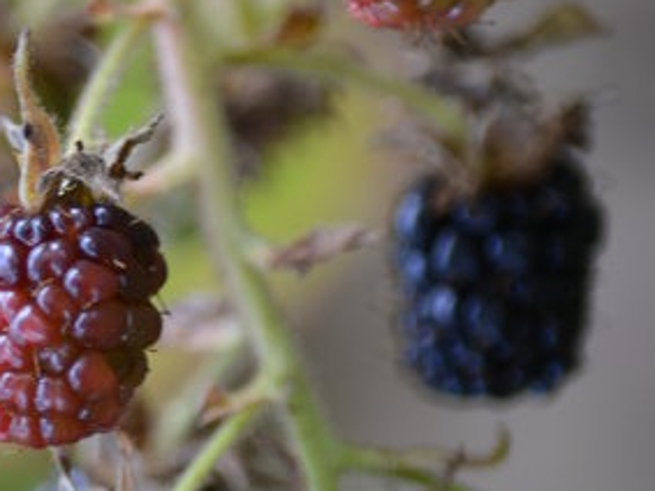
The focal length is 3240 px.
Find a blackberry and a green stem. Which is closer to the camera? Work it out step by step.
Blackberry: at (56, 316), depth ≈ 19.7 cm
Green stem: at (200, 93), depth ≈ 23.1 cm
Comparison: 19.7 < 23.1
Answer: blackberry
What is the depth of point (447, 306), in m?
0.244
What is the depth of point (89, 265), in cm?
19.9
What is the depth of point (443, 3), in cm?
20.9
